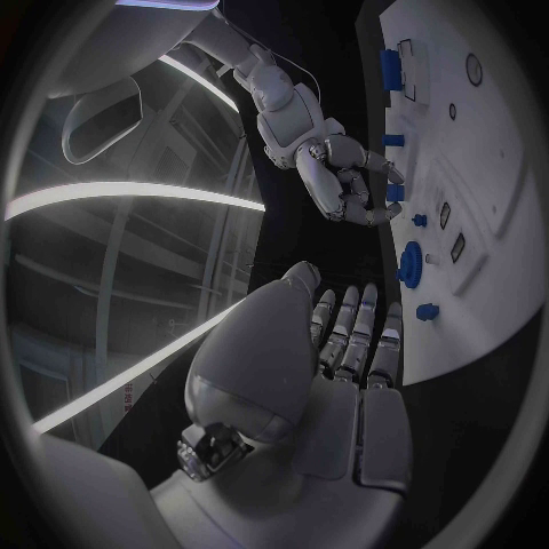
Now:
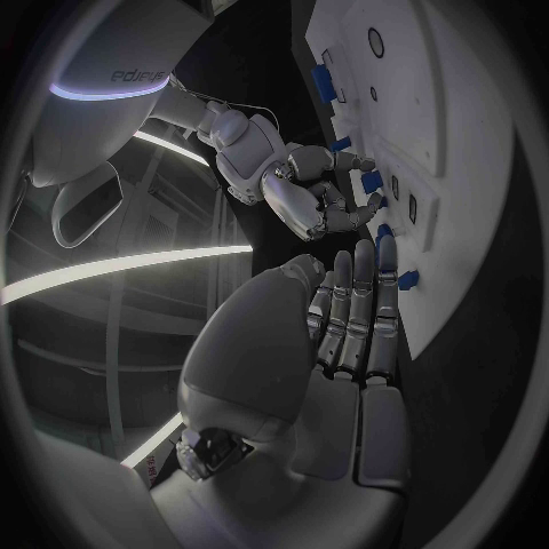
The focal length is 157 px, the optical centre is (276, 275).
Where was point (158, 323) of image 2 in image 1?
[158, 255]
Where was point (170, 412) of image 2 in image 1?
[156, 346]
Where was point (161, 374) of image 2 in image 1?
[153, 306]
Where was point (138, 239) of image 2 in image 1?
[152, 168]
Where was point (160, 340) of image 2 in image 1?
[157, 273]
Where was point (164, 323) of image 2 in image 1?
[163, 257]
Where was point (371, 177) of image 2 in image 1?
moved
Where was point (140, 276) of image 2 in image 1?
[147, 205]
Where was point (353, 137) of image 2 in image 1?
[409, 139]
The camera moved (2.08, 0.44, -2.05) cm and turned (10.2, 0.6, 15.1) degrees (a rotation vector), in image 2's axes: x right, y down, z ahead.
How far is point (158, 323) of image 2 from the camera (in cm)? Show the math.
Same point in image 1: (158, 255)
Lens distortion: too large to triangulate
Depth ≈ 172.9 cm
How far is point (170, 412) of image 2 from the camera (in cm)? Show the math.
Same point in image 1: (156, 346)
Lens distortion: too large to triangulate
Depth ≈ 170.0 cm
